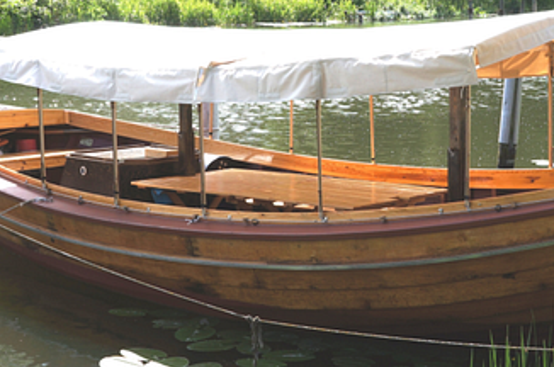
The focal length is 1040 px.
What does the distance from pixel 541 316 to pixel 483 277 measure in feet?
1.84

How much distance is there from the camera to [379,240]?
8288mm

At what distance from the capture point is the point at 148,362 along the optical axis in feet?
28.8

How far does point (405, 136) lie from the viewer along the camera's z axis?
20.3m

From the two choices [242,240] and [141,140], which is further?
[141,140]

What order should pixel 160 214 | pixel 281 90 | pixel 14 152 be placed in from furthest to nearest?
pixel 14 152
pixel 160 214
pixel 281 90

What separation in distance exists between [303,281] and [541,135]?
1289cm

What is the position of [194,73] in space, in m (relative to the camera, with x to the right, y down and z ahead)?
(-0.68, -0.91, 8.67)

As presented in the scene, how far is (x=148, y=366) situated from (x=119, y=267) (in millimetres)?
1733

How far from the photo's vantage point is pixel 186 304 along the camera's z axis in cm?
998

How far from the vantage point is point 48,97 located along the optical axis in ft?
89.0

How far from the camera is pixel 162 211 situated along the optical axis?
975 cm

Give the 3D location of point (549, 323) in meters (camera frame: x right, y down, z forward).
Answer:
(2.15, 1.10, 8.08)

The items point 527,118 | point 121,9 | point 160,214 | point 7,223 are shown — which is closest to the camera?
point 160,214

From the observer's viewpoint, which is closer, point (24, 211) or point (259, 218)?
point (259, 218)

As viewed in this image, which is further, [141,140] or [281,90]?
[141,140]

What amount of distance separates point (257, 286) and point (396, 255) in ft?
4.76

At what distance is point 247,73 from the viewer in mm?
8387

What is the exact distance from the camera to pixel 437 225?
26.3 feet

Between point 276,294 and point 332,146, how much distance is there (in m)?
10.1

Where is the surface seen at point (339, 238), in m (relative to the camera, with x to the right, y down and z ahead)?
(0.51, 0.45, 8.43)

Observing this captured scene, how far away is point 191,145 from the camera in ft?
36.5

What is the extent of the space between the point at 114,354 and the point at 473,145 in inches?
456
